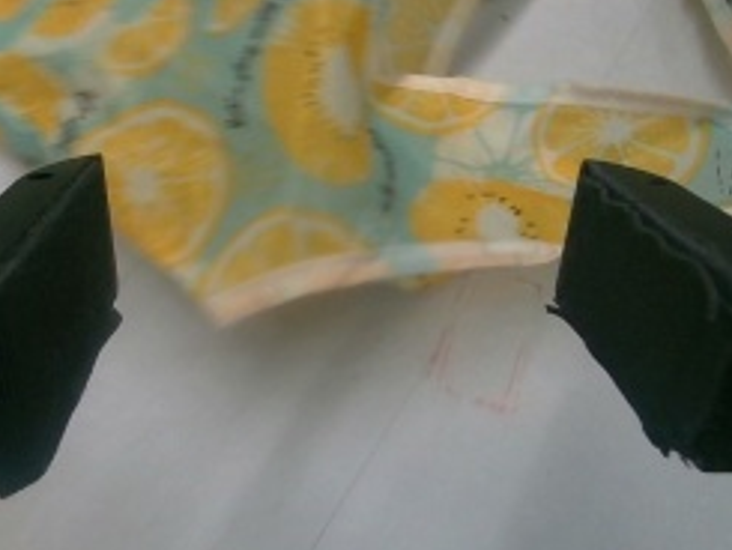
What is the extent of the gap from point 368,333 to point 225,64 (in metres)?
0.088

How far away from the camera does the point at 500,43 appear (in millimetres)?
252

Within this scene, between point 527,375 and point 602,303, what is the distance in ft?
0.329

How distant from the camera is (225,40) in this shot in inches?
6.82

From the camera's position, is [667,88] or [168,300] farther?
[667,88]

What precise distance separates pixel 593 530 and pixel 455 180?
0.330 feet

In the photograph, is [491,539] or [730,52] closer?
[491,539]

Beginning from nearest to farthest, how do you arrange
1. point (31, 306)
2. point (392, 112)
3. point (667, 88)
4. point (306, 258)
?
point (31, 306), point (306, 258), point (392, 112), point (667, 88)

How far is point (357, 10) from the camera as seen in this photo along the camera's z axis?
6.75 inches

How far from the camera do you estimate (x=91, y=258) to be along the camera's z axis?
0.314ft

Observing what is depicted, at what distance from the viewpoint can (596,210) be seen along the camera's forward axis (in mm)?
101

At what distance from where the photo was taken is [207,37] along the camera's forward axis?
6.89 inches

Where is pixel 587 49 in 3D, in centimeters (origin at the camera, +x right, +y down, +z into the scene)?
(8.3, -8.6, 25.5)

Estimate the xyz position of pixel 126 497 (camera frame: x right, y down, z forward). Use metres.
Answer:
(-0.065, 0.060, 0.170)

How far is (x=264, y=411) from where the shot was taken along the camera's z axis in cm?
18.4

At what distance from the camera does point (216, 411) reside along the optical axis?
0.183 metres

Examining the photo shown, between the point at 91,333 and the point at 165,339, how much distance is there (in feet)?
0.320

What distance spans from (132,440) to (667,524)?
14.6cm

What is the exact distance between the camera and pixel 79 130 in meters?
0.183

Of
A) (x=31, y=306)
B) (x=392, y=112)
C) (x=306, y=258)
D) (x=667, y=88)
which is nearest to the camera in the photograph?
(x=31, y=306)

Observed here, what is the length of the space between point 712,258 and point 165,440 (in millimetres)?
145

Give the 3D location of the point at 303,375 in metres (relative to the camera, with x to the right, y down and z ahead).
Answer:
(-0.019, 0.029, 0.190)

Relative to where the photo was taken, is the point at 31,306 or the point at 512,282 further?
the point at 512,282
